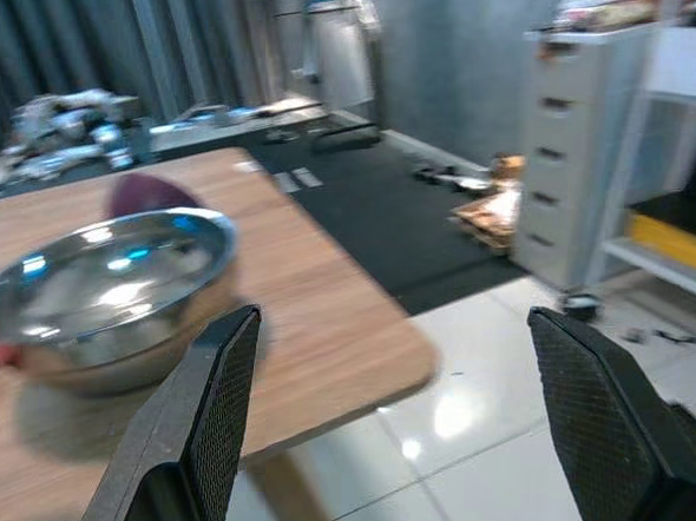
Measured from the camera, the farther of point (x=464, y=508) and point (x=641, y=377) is point (x=464, y=508).
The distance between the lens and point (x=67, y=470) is 24.8 cm.
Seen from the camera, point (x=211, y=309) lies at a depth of 28.5 cm.
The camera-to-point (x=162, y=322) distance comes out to 25.8 cm.
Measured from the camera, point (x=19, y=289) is 30.4 cm away.
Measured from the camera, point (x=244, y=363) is 9.6 cm away.
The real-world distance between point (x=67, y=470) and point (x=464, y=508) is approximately 83.7 cm.
